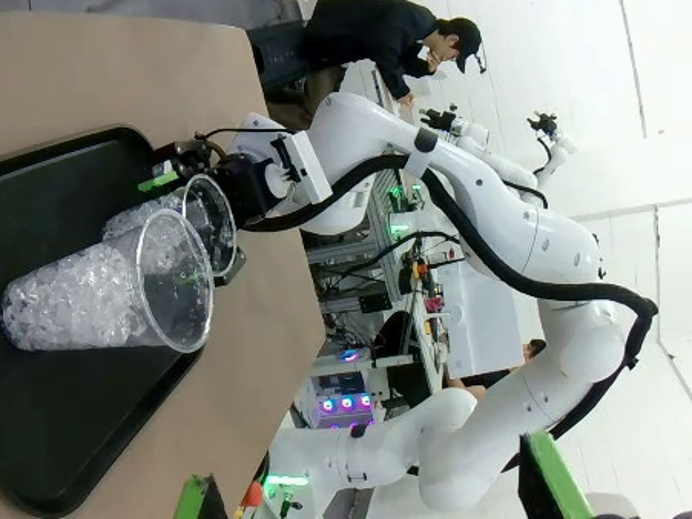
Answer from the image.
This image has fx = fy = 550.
Which one's nearer, point <651, 185> or point <628, 470>?
=> Point <628, 470>
In this image, is point <602, 56> over 200 centimetres away from the camera? (yes/no)
=> Yes
Point <272, 198> vs point <152, 447>: is the first one farther from the camera? (yes/no)
=> Yes
quick q: point <249, 126> under 40 centimetres from the cam? (yes/no)
=> No
Tell me the distance from the viewpoint to point <586, 458>. [centimeters] Round it. Write numbers in words.
=> Three hundred four centimetres
how far is point <272, 198> from point <152, 447> in real life
[centimeters] Round it. Write numbers in words.
=> Twenty-nine centimetres
How far are point <602, 56> and point <249, 126> from each other, in centimeters? Round it. Write numbers in words.
=> Three hundred fifty-two centimetres
